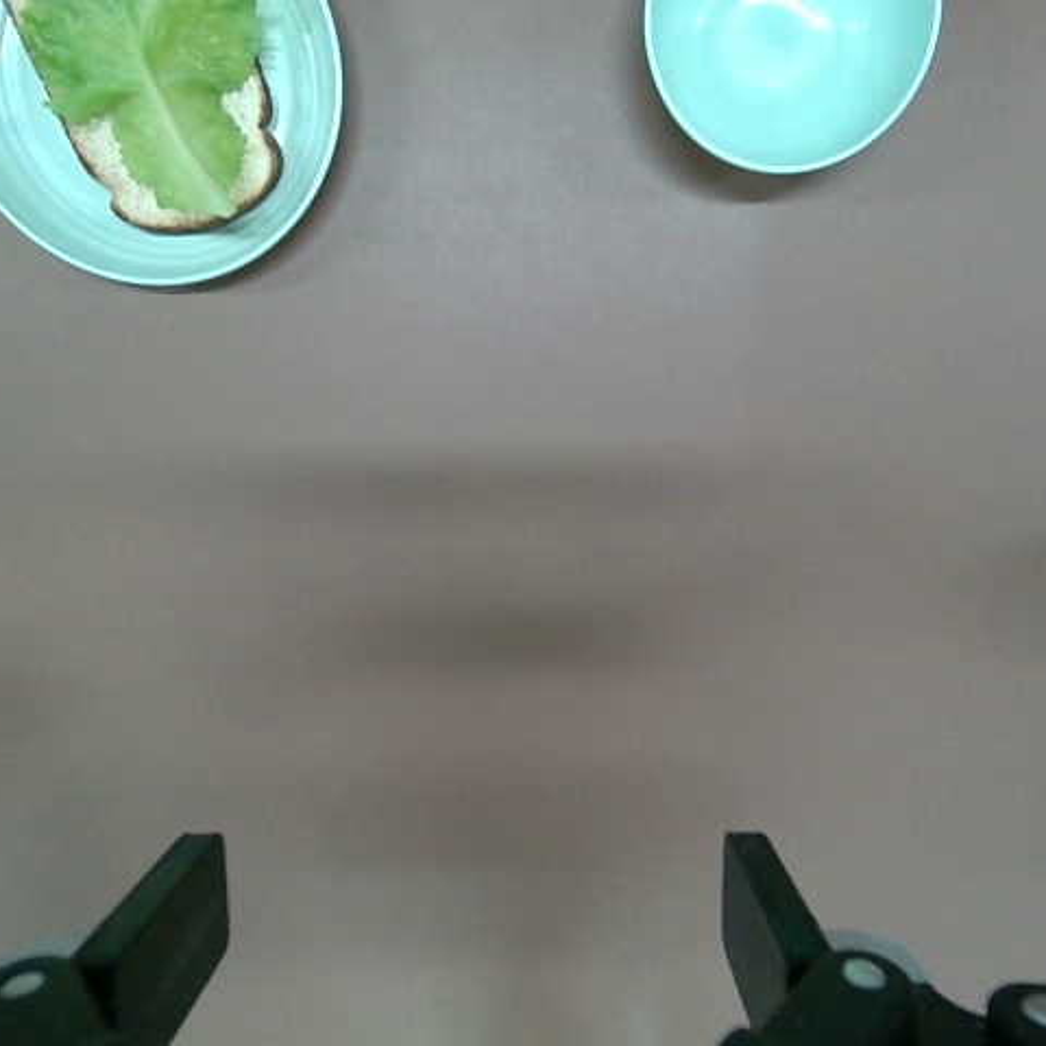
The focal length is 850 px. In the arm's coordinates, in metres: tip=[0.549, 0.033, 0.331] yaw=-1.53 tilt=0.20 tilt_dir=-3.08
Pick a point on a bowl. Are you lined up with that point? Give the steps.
Bowl: pixel (781, 86)
Where the gripper would land: (508, 476)
Offset right in the image ≈ 0.141 m
Offset up in the image ≈ 0.200 m
Image right, in the arm's axes = (cos(yaw), sin(yaw)) = (cos(-1.53), sin(-1.53)) = (0.041, -0.999)
Image up, in the arm's axes = (-sin(yaw), cos(yaw)) = (0.999, 0.041)
Move = offset right · image right + offset up · image up = 0.141 · (0.041, -0.999) + 0.200 · (0.999, 0.041) = (0.206, -0.133) m
Goal = tip + move = (0.549, 0.033) + (0.206, -0.133) = (0.755, -0.100) m
Distance to move = √(0.206² + (-0.133)²) = 0.245 m
Lined up (within 0.02 m)? 0.245 ≥ 0.02, so no
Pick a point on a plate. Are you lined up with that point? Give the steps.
Plate: pixel (11, 142)
Where the gripper would land: (508, 476)
Offset right in the image ≈ -0.249 m
Offset up in the image ≈ 0.181 m
Image right, in the arm's axes = (cos(yaw), sin(yaw)) = (cos(-1.53), sin(-1.53)) = (0.041, -0.999)
Image up, in the arm's axes = (-sin(yaw), cos(yaw)) = (0.999, 0.041)
Move = offset right · image right + offset up · image up = -0.249 · (0.041, -0.999) + 0.181 · (0.999, 0.041) = (0.171, 0.256) m
Goal = tip + move = (0.549, 0.033) + (0.171, 0.256) = (0.720, 0.289) m
Distance to move = √(0.171² + 0.256²) = 0.308 m
Lined up (within 0.02 m)? 0.308 ≥ 0.02, so no
